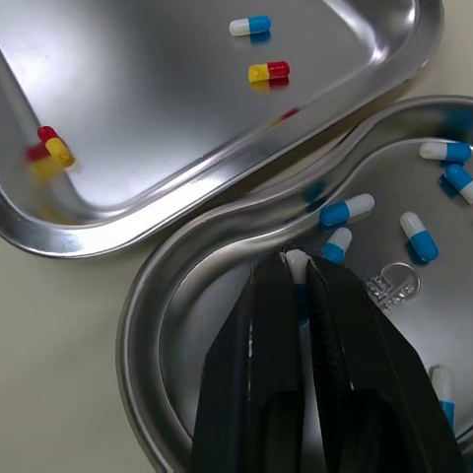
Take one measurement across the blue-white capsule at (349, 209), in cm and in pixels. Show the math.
Real size ~ 2.4 cm
Edge pixels: (319, 220), (374, 201)
Size in the image = sqrt((374 - 319)**2 + (220 - 201)**2) = 58 px
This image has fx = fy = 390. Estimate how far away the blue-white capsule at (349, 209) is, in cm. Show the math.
Distance = focal length * real size / size in the image = 390 * 2.4 / 58 = 16.1 cm
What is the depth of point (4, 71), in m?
0.196
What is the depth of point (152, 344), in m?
0.134
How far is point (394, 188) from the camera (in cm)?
16.1
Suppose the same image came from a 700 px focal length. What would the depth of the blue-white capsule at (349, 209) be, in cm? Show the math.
Distance = focal length * real size / size in the image = 700 * 2.4 / 58 = 29.0 cm
